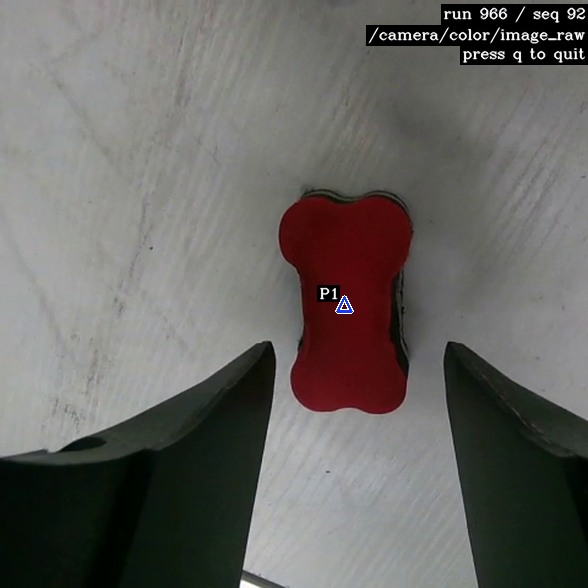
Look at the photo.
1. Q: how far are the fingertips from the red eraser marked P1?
17 mm.
